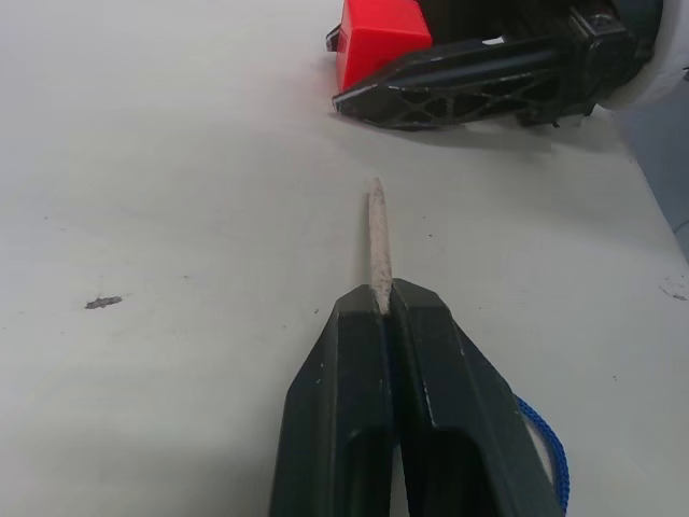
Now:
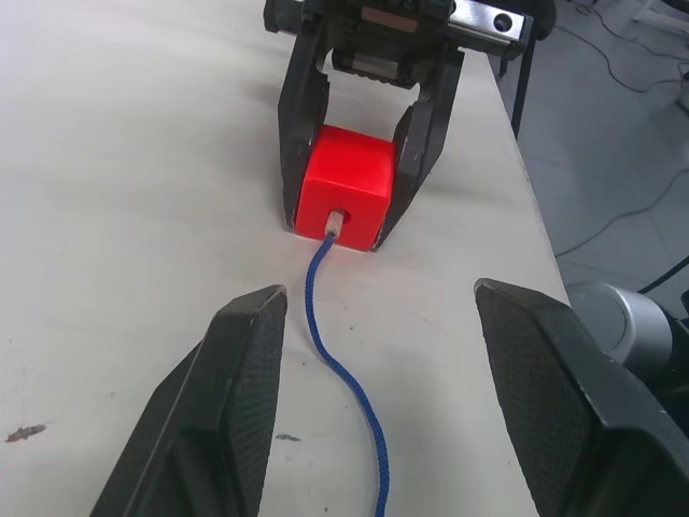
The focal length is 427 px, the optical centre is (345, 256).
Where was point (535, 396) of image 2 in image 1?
on the gripper
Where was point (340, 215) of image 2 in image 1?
moved
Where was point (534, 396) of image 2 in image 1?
on the gripper
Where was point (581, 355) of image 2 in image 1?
on the gripper
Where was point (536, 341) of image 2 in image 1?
on the gripper
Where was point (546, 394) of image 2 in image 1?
on the gripper
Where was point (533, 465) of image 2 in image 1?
on the gripper
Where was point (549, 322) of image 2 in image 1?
on the gripper
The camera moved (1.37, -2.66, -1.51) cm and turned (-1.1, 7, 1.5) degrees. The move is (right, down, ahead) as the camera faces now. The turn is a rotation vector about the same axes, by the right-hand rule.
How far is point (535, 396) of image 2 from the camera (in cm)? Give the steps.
In image 1: it moves with the camera, so can't triangulate
Estimated depth ~ 6.9 cm
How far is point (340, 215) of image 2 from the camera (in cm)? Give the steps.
In image 1: it moved, so can't triangulate
Estimated depth ~ 14.5 cm
